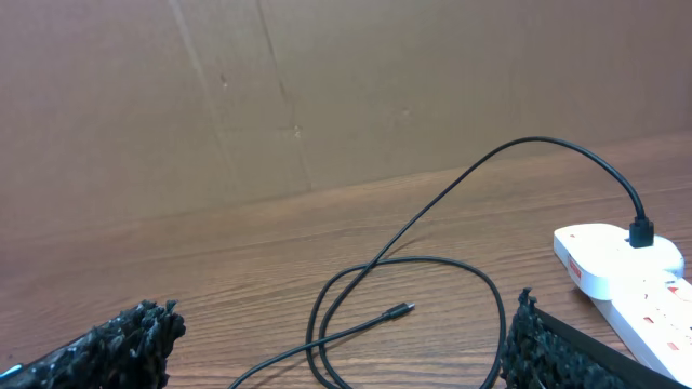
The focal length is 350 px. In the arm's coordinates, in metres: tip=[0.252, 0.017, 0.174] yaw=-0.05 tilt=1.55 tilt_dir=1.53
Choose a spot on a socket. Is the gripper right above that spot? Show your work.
Socket: pixel (633, 270)
Going straight down, the gripper lands: below the image
Gap right in the image ~ 0.189 m
Gap up in the image ~ 0.140 m
Image right, in the arm's axes = (cos(yaw), sin(yaw)) = (cos(-0.05), sin(-0.05)) = (0.999, -0.050)
Image up, in the arm's axes = (-sin(yaw), cos(yaw)) = (0.050, 0.999)
Move = gap right * image right + gap up * image up = 0.189 * (0.999, -0.050) + 0.140 * (0.050, 0.999) = (0.196, 0.130) m
New position = tip + move = (0.252, 0.017) + (0.196, 0.130) = (0.448, 0.147) m
Length of the move = sqrt(0.196**2 + 0.130**2) = 0.235 m
Lined up (within 0.02 m)? 0.235 >= 0.02, so no
